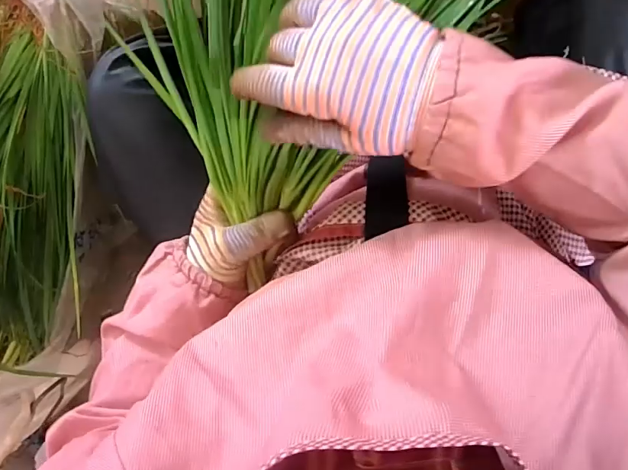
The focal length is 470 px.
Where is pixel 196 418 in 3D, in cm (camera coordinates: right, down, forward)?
(-5.4, 9.2, 21.4)

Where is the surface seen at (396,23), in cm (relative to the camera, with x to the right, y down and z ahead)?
(4.7, -11.1, 23.0)

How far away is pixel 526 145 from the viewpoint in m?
0.217

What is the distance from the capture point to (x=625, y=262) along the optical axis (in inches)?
8.90

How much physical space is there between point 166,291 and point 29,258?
32.2 cm

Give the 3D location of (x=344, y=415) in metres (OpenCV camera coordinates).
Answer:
(0.013, 0.069, 0.170)

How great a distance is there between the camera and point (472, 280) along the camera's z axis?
0.763 feet

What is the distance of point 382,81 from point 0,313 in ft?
2.010

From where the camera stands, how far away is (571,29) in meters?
0.335

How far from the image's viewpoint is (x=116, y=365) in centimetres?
36.2

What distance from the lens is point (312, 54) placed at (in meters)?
0.232

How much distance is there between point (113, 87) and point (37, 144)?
0.156 metres

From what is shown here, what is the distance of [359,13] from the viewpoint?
228 millimetres

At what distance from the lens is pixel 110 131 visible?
0.445m

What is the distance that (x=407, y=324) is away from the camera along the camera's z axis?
215 mm
